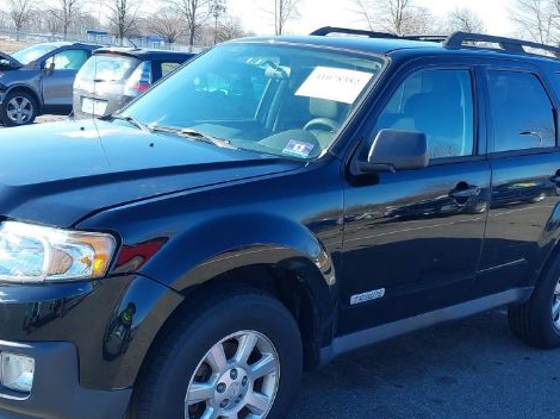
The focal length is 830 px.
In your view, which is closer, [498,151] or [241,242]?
[241,242]

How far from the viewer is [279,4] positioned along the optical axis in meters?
44.5

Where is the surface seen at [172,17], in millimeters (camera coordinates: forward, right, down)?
(48136, -6160, -10987)

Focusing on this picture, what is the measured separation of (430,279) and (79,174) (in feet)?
6.53

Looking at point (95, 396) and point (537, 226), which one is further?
point (537, 226)

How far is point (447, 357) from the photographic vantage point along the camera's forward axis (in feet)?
17.3

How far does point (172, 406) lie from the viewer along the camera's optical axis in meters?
3.16

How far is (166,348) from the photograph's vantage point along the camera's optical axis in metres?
3.15

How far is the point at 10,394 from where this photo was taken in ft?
9.68

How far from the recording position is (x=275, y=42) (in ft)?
15.7

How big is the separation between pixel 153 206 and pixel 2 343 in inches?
28.5

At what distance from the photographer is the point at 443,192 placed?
4.34 m

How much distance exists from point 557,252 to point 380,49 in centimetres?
198

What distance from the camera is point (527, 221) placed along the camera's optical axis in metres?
5.00

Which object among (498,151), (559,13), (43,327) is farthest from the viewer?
(559,13)

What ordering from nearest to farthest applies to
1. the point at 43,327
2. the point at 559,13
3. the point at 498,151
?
1. the point at 43,327
2. the point at 498,151
3. the point at 559,13

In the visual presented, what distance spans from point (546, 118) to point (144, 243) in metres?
3.18

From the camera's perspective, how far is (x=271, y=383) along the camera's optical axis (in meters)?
3.57

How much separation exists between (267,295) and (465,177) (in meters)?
1.53

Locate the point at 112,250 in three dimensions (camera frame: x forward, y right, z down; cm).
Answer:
(298, -60, 15)

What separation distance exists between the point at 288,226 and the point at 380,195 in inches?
25.5

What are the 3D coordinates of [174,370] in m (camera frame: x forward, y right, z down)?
(3.14, -0.40, 0.61)

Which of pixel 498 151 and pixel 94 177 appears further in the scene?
pixel 498 151
